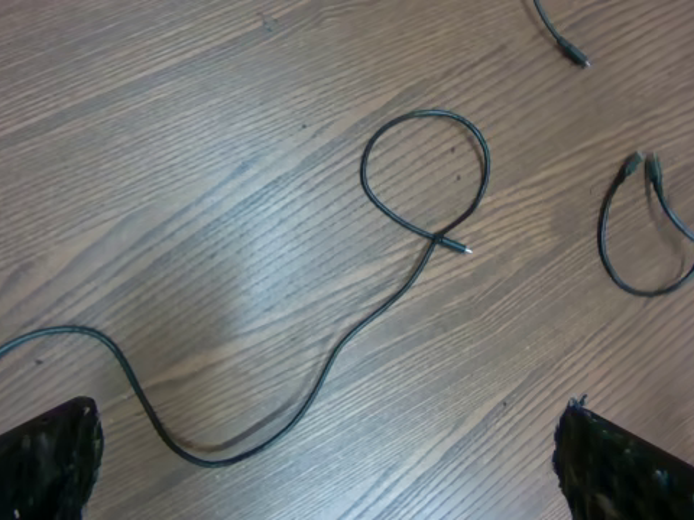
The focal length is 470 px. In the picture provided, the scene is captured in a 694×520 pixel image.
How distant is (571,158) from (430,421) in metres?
0.284

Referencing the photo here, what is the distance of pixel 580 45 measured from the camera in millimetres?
468

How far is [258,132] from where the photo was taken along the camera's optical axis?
0.387m

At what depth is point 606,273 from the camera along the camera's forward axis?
1.515 feet

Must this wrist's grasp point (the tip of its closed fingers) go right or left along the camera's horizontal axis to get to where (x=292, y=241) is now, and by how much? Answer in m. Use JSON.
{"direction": "left", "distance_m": 0.042}

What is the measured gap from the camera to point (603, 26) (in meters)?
0.476

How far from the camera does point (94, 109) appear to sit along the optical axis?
0.357 metres

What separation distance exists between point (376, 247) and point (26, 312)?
0.275 metres

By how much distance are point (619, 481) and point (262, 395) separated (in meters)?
0.329

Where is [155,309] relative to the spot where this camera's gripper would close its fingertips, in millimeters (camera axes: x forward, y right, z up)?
(266, -146, -5)

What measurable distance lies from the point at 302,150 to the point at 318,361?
17.7 centimetres

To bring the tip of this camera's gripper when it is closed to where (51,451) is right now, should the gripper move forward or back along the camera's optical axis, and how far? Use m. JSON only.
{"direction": "back", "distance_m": 0.018}

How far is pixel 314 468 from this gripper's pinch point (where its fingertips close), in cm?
32.2

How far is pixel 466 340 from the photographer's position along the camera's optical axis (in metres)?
0.423

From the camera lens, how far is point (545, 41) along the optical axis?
1.504ft

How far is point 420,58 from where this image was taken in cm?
42.5

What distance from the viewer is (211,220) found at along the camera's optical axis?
0.375 meters

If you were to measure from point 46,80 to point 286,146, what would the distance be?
0.188 metres

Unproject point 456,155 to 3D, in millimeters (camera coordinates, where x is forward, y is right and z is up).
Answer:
(429, 99, 95)

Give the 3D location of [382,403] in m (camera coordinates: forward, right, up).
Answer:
(0.401, 0.030, -0.123)

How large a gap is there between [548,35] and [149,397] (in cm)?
48.7

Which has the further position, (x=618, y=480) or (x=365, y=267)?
(x=365, y=267)

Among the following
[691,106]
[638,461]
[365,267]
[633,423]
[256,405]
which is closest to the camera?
[638,461]

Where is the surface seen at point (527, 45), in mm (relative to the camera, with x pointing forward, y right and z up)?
(453, 172, 206)

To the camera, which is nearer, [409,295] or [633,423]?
[409,295]

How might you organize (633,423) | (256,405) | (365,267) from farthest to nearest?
(633,423) > (365,267) > (256,405)

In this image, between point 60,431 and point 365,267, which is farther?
point 365,267
